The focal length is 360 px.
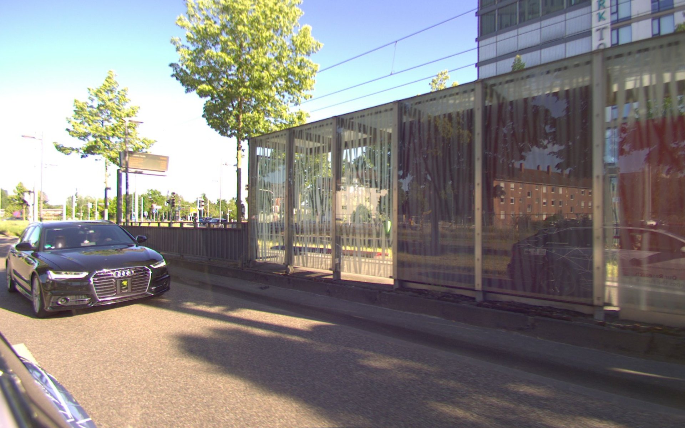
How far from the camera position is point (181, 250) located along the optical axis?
940 centimetres

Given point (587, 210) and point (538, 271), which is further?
point (538, 271)

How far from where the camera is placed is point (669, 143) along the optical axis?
133 inches

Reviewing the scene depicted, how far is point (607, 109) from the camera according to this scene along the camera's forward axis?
352cm

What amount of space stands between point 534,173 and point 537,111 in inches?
27.2

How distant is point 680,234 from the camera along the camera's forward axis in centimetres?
333

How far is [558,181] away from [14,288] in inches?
408

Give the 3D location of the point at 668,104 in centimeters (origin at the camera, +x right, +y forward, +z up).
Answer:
(313, 337, 100)

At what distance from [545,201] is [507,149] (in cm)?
75

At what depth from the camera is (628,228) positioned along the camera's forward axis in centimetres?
357

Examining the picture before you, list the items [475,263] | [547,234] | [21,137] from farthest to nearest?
[21,137], [475,263], [547,234]

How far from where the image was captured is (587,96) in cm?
379

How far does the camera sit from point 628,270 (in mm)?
3554

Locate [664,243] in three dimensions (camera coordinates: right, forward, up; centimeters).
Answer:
(311, 339, -28)

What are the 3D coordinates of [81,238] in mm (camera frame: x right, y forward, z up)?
(-5815, 8080, -576)

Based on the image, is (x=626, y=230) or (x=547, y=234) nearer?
(x=626, y=230)

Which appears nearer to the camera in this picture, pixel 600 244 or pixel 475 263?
pixel 600 244

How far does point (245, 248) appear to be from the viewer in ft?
24.8

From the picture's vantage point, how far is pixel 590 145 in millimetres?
3746

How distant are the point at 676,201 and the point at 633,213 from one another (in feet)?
1.08

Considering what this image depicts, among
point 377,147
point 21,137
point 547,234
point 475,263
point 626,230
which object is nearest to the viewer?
point 626,230

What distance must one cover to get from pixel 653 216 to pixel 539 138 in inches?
51.7

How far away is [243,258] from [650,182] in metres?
6.62
